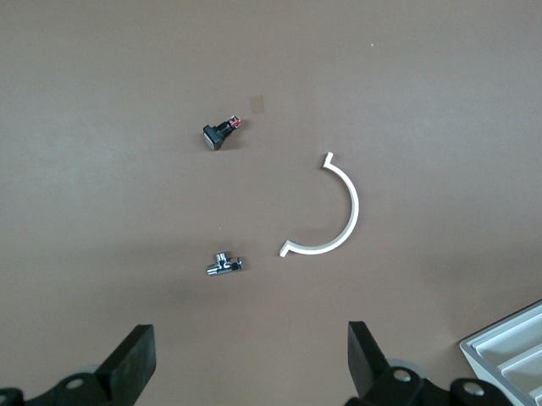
Question: Determine the left-right offset of the curved strip from the fingertips.
1) 3.6cm left 2) 3.6cm right
Answer: 2) 3.6cm right

Question: How far would my fingertips travel in a straight line to get to the small metal fitting at pixel column 224, row 266?
1) 19.1cm 2) 41.5cm
Answer: 2) 41.5cm

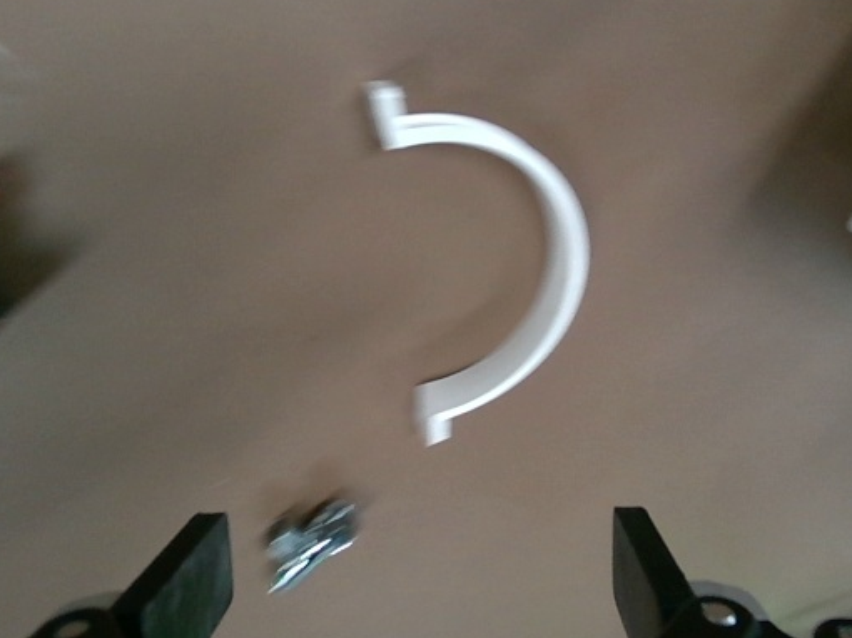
Question: How far would my fingertips travel in a straight line to get to the curved strip?
1) 72.6cm 2) 18.5cm 3) 36.7cm
Answer: 2) 18.5cm

